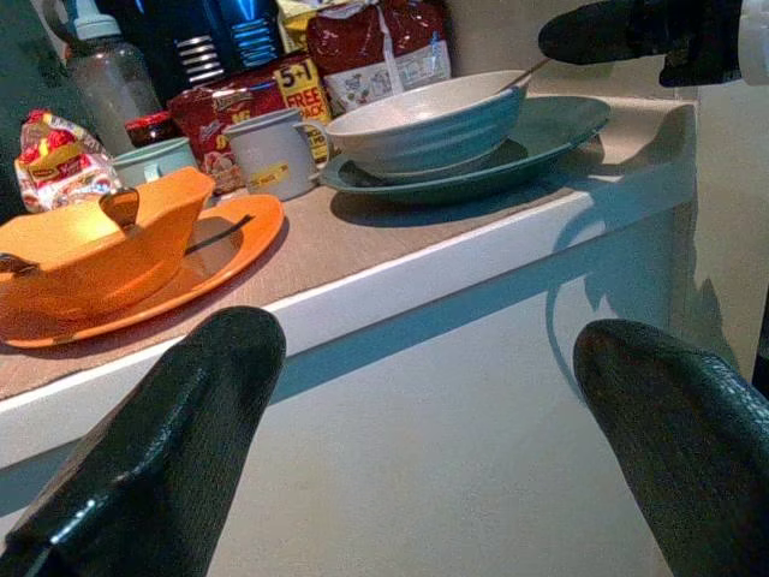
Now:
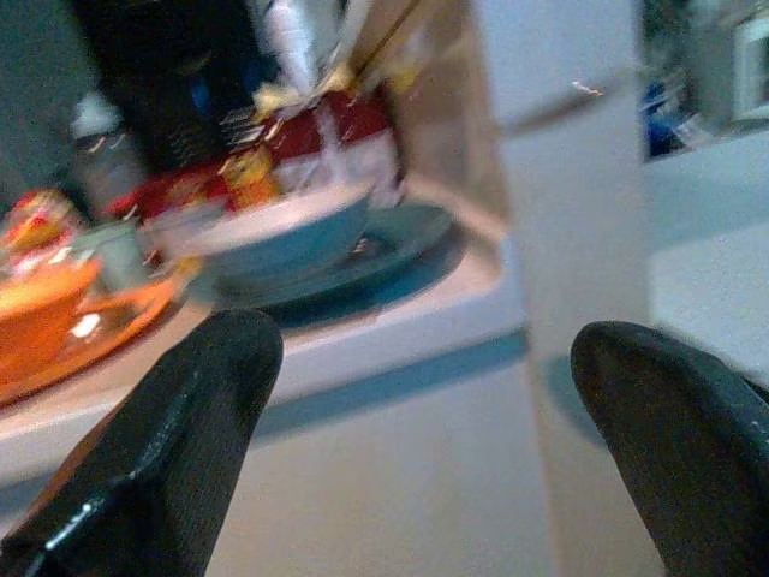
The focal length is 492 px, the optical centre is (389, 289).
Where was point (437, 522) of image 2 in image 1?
[556, 423]
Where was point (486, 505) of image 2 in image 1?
hidden
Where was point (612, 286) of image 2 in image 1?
[727, 184]
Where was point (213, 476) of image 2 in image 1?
on the gripper
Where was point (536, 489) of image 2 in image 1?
hidden
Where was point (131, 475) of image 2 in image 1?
on the gripper
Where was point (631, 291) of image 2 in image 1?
[740, 188]
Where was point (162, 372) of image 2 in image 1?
on the gripper
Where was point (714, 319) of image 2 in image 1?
out of view
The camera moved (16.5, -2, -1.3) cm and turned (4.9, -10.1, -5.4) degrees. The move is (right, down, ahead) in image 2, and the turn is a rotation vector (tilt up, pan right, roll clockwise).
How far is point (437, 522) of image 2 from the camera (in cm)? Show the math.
In image 1: (556, 423)
Lens distortion: small
Corrected for the turn = (556, 423) rotated by (-4.9, 10.1, 5.4) degrees = (649, 504)
Parallax in x = 649 - 437 = 212 px
Pixels from centre = 649 - 389 = 260 px
Depth = (focal length * move right - pixels from centre * move ahead) / parallax = (492 * 16.5 - 260 * (-1.3)) / 212 = (8118 - (-338)) / 212 = 8456 / 212 = 39.9 cm
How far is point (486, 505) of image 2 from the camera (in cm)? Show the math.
In image 1: hidden, so can't triangulate
Depth by eye: about 39.7 cm
